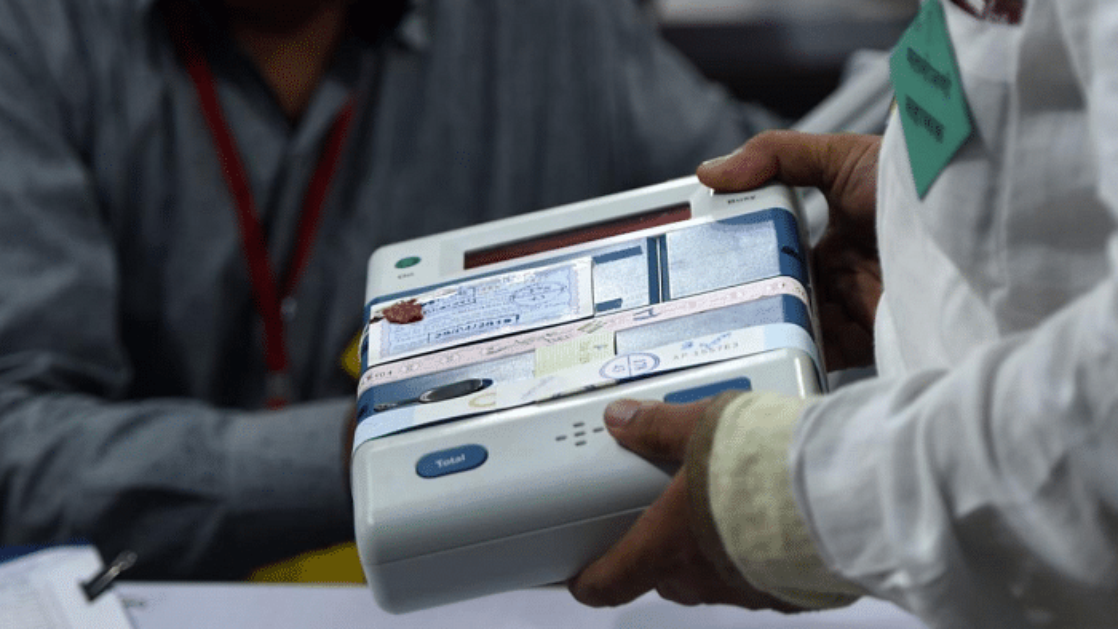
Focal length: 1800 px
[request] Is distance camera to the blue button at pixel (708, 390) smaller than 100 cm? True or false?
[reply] True.
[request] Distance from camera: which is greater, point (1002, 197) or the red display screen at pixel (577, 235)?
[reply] The red display screen at pixel (577, 235).
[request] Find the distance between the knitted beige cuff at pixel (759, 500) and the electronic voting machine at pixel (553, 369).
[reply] 11.5 cm.
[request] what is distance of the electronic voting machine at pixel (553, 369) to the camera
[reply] 71.5 cm.
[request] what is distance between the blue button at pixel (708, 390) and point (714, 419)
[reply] 3.2 cm.
